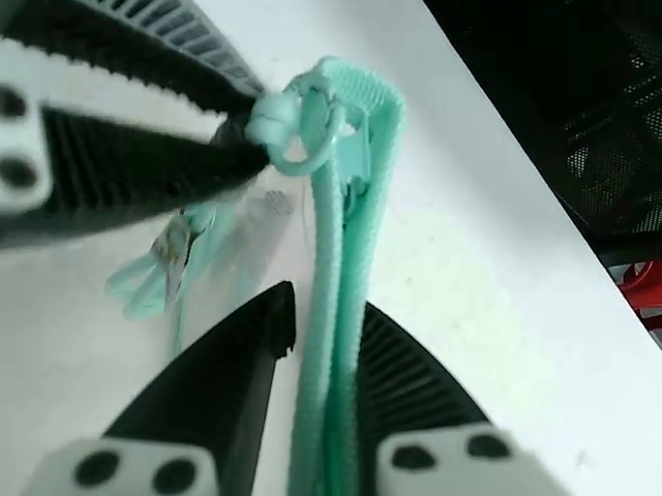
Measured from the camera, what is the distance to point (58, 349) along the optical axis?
0.247m

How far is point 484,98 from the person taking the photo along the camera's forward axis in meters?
0.486

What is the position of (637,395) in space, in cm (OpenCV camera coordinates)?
(28.7, 14.2, 45.2)

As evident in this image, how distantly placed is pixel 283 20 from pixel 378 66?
94 mm

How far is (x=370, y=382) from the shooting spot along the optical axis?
0.325 ft

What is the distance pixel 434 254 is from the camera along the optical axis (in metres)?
0.395

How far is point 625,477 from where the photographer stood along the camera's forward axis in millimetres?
414

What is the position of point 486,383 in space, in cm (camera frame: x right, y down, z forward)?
(11.9, 11.0, 38.1)

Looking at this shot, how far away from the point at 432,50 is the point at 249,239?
0.988 ft

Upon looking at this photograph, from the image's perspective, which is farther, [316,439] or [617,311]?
[617,311]

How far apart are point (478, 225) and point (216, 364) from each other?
0.360 metres

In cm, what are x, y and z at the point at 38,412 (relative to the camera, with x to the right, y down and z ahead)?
(-15.3, 8.3, 23.6)

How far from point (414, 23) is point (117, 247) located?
0.368m

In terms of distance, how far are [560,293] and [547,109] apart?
27.3 centimetres

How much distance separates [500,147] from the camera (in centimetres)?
47.2

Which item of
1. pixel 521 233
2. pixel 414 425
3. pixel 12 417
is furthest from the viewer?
pixel 521 233

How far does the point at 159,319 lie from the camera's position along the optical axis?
0.272 m

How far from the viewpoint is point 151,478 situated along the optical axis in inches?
2.84

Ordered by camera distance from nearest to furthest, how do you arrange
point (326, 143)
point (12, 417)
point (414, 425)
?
point (414, 425) < point (326, 143) < point (12, 417)

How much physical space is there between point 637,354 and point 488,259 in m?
0.197

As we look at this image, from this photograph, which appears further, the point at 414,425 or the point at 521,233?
the point at 521,233

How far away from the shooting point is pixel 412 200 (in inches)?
15.85

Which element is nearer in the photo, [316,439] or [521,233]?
[316,439]
